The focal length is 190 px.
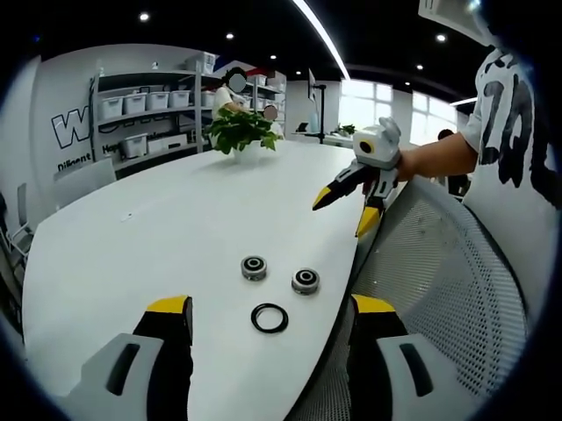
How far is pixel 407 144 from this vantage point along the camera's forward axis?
411.8 centimetres

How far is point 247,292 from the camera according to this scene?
0.256m

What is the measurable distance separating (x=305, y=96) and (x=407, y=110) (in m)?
3.079

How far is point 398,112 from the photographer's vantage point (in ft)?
12.741

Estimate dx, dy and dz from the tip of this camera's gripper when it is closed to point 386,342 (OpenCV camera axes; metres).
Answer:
(0.040, -0.007, -0.064)

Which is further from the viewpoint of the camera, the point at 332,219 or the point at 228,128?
the point at 228,128

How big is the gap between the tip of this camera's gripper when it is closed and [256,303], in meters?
0.145

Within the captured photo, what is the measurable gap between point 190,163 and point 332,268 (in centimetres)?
102.0

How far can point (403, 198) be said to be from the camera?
28.9 cm

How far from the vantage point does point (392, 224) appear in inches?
11.78

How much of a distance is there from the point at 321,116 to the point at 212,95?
166.2 cm

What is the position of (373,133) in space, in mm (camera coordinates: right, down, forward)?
(147, -123, 239)

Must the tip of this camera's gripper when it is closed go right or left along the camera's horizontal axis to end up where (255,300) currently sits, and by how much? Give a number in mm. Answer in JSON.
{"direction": "left", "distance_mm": 34}

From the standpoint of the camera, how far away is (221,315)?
0.218 m

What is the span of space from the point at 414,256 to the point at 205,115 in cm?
333.3

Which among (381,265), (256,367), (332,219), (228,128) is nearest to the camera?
(256,367)

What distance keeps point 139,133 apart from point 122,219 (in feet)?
8.118

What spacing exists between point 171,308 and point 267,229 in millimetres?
328

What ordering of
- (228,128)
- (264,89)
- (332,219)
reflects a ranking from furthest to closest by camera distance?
(264,89) > (228,128) > (332,219)

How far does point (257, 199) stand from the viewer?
54.5 centimetres

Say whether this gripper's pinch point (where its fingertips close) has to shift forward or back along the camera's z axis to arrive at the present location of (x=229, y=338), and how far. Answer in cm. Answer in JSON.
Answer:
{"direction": "forward", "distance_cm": 7.2}

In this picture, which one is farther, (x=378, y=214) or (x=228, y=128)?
(x=228, y=128)

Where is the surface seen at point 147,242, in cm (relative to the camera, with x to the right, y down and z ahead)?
(-29.5, 6.4, 34.2)

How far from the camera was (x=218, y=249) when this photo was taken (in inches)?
13.44

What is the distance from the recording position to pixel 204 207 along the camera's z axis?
19.61 inches

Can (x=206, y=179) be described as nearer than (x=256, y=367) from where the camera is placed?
No

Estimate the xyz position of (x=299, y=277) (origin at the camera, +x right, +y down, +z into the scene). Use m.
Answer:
(0.033, 0.094, 0.264)
